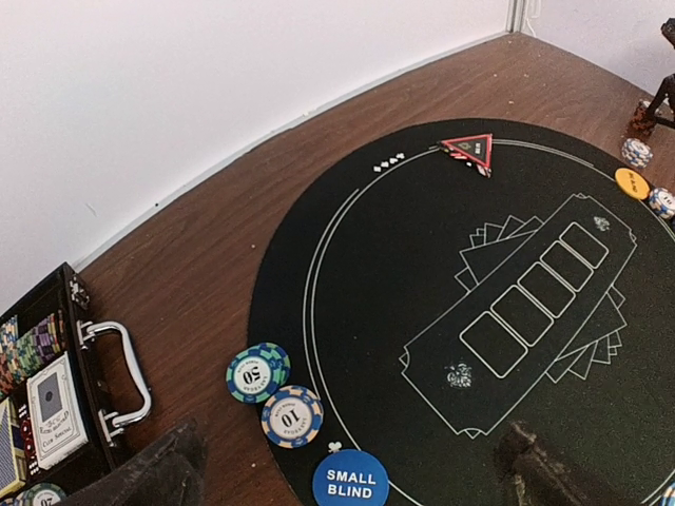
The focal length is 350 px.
1. What's the distance from my viewpoint to the spot at (126, 53)? Measure in inches. Return JSON.
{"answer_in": 10}
2. What's the distance from my viewpoint to the spot at (78, 474)? Measure in inches. Return JSON.
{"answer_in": 8}
3. What's the distance from my viewpoint to the spot at (114, 179)? Measure in inches. Return JSON.
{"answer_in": 13}
4. What's the distance from my viewpoint to the spot at (317, 188)? Measure in inches. Return JSON.
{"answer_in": 14}
5. What's the distance from my viewpoint to the spot at (277, 488)? Measure in inches. Return JSON.
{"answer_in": 8}
6. What's the distance from my viewpoint to the spot at (574, 406)? Measure in inches. Return JSON.
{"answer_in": 8}
7. From the camera's point of view, is the spot at (75, 139) more than 21 inches away? Return JSON.
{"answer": false}
8. What is the true 3D distance from the spot at (114, 179) to the spot at (78, 474)? Measure in inches. Return JSON.
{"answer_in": 12}
